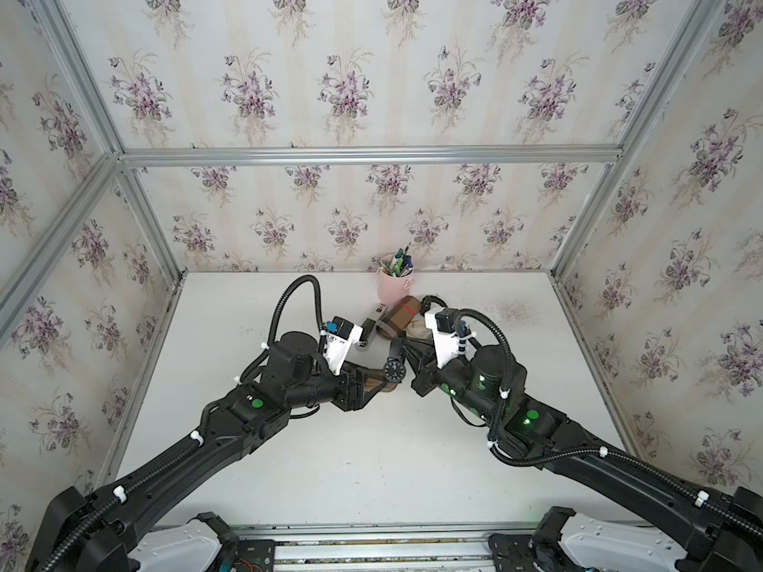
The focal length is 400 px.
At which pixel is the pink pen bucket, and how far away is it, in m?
(392, 289), 1.087 m
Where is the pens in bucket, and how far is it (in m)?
(401, 264), 1.070 m
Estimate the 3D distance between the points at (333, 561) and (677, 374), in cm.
79.6
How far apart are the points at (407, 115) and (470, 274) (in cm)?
52.2
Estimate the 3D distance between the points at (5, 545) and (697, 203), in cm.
138.1
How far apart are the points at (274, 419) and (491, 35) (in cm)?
84.1
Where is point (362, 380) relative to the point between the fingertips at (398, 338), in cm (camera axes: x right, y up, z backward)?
-6.4, -6.2, 6.6
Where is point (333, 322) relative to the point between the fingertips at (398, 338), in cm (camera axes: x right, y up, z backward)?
-11.1, 3.1, 4.3
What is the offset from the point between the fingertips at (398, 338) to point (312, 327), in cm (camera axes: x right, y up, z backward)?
-14.5, 2.3, 6.0
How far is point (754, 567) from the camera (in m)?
0.383
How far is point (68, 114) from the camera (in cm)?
80.4
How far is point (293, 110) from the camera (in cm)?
90.8
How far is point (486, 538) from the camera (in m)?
0.777
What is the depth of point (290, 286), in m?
0.563
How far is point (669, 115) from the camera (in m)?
0.860
